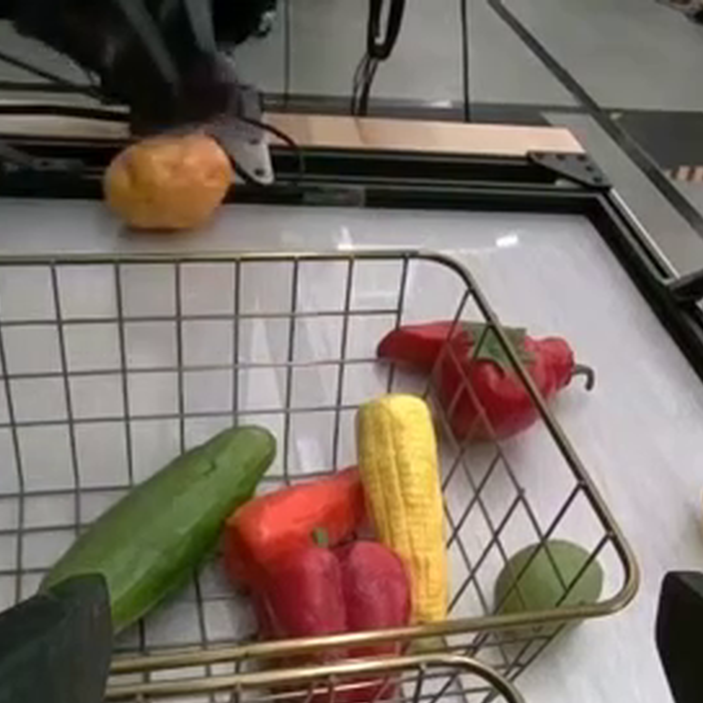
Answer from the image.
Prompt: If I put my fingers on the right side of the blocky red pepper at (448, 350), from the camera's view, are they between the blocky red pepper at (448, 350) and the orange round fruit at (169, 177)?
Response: no

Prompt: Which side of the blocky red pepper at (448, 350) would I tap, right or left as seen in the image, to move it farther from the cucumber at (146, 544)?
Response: left

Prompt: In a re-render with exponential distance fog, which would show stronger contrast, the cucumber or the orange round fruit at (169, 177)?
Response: the cucumber

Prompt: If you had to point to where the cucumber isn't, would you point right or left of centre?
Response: right

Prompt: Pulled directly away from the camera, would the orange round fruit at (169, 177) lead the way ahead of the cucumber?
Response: yes

